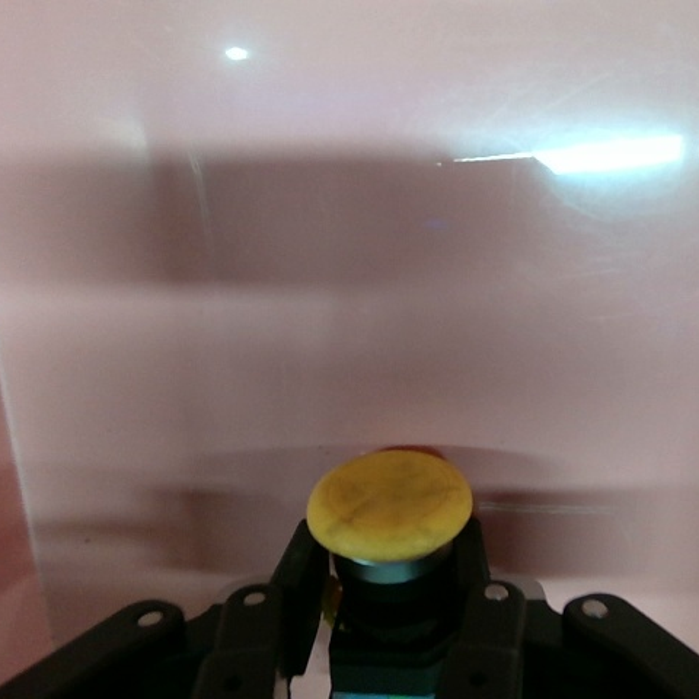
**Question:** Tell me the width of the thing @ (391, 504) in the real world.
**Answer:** 3.9 cm

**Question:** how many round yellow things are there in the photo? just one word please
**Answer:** one

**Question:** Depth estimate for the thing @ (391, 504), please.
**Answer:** 13.5 cm

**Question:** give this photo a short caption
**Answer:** yellow disc at the gripper

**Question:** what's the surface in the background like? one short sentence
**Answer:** it's a smooth, shiny pinkish surface with light reflecting off it.

